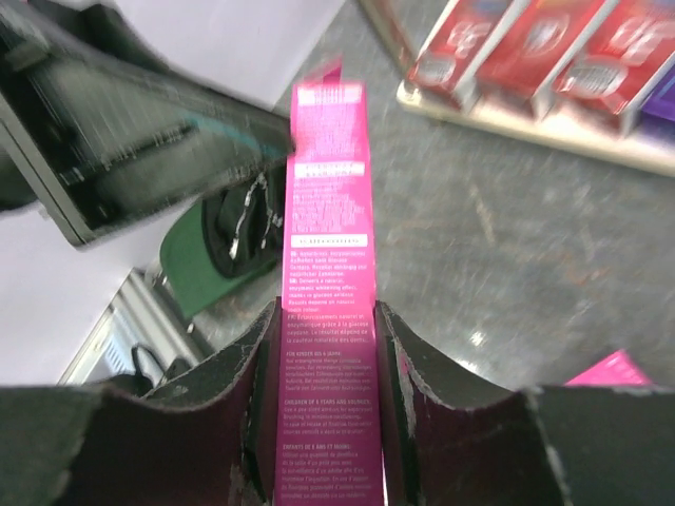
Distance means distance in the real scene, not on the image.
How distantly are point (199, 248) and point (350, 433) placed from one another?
499mm

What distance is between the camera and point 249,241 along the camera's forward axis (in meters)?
0.531

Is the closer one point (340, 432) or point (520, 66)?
point (340, 432)

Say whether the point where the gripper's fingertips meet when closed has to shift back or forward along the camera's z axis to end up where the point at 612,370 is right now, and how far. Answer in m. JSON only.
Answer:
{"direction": "forward", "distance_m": 0.140}

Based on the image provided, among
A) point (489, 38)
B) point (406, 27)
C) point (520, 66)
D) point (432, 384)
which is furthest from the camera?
point (406, 27)

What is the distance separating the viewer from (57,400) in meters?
0.034

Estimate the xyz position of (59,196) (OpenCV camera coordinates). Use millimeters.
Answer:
(-96, -20, 141)

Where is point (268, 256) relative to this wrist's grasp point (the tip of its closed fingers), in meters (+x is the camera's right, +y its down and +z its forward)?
(-0.078, -0.017, 0.345)

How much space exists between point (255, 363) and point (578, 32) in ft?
1.132

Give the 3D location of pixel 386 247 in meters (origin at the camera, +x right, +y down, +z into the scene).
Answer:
(0.056, -0.007, 0.453)

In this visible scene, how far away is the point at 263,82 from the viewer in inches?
26.61

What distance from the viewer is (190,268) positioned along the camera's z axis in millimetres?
570

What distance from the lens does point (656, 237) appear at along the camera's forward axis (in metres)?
0.326

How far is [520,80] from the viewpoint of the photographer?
0.314 metres

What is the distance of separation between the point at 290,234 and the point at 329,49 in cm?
54.3

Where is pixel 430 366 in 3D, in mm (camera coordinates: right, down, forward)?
(20, 24, 87)

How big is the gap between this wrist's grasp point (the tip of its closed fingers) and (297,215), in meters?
0.037

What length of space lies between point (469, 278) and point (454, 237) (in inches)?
1.83

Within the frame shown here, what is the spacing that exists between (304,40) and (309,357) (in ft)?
2.105

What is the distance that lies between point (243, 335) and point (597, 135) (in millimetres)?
320

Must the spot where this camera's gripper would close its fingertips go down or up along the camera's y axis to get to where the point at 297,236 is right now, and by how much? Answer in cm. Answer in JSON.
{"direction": "up", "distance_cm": 2.7}

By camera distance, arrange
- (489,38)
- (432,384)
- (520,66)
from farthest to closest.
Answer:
(489,38)
(520,66)
(432,384)

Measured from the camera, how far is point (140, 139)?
150 millimetres

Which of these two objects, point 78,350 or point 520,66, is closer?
point 520,66

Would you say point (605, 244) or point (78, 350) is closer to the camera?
point (605, 244)

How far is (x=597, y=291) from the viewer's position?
13.23 inches

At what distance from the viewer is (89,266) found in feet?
2.106
